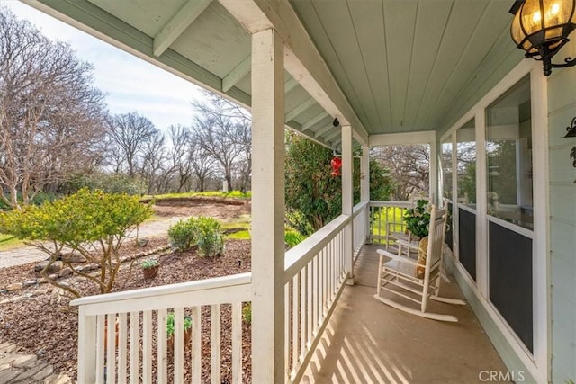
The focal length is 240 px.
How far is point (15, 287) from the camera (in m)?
3.69
